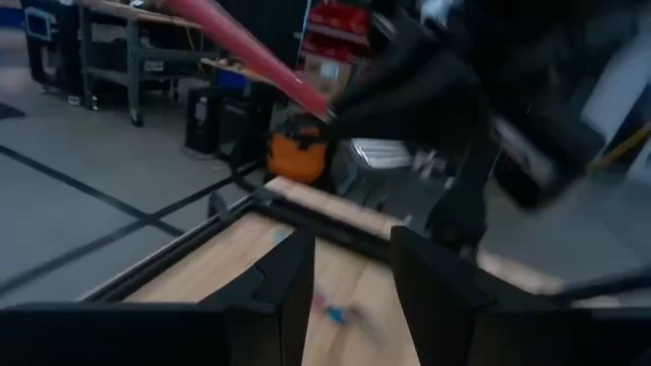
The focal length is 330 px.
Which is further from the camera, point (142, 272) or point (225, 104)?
point (225, 104)

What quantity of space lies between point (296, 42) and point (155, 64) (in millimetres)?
1603

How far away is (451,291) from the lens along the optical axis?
0.07 m

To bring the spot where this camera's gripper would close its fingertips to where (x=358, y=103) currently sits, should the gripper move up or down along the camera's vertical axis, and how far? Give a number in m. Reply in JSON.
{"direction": "up", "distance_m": 0.066}

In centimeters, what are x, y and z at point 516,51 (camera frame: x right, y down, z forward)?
(10.3, -7.3, 17.8)

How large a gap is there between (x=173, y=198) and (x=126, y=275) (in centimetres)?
186.9

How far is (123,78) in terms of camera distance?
3.08 m

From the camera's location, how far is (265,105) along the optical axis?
9.491 feet

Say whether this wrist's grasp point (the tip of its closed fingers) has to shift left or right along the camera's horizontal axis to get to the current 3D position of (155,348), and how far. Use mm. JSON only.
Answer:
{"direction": "left", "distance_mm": 29}

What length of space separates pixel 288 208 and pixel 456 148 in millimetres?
495

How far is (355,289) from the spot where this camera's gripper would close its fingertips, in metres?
0.43

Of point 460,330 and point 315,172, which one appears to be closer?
point 460,330

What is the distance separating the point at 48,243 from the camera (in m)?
1.54

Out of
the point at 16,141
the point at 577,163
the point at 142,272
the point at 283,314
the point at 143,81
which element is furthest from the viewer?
the point at 143,81

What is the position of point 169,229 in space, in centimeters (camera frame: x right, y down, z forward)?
(-89.0, 24.3, 184.3)

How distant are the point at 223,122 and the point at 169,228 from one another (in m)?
1.18

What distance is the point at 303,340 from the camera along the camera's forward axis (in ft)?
0.28

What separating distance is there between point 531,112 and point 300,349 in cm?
15.9

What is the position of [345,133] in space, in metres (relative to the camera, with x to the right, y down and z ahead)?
(0.010, -0.029, 0.184)

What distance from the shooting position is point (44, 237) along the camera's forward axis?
5.172 ft

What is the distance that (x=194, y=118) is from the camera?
2821mm

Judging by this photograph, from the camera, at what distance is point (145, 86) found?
3619mm

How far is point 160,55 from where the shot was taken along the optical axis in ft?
10.57

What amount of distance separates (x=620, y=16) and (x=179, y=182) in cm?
247.0

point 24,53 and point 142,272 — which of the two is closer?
point 142,272

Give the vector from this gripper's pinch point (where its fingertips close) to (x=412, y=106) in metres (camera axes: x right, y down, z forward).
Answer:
(0.036, -0.062, 0.068)

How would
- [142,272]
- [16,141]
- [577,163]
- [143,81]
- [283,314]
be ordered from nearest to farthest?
[283,314] → [577,163] → [142,272] → [16,141] → [143,81]
